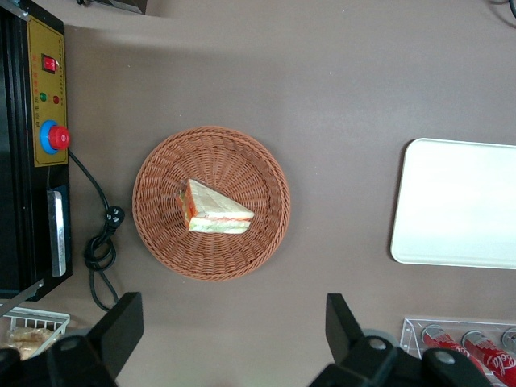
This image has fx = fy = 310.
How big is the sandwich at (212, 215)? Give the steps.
Actual span: about 14.0 cm
Edges: (179, 199), (244, 232)
Span in the image = sqrt((244 - 179)^2 + (232 - 199)^2) = 73 px
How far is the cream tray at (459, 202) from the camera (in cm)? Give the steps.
Actual span: about 26.7 cm
Edges: (452, 265), (459, 141)
Span in the image = sqrt((459 - 452)^2 + (265 - 141)^2) = 124 px
Depth = focal length * actual span / span in the image = 310 * 26.7 / 124 = 66.8 cm
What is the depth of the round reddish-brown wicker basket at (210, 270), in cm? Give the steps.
Actual span: about 29.1 cm
Edges: (132, 203), (289, 203)
Span in the image = 289 - 132 = 157 px
Depth = focal length * actual span / span in the image = 310 * 29.1 / 157 = 57.5 cm
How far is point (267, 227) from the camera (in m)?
0.624
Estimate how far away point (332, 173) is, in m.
0.638
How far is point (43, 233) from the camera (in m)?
0.524
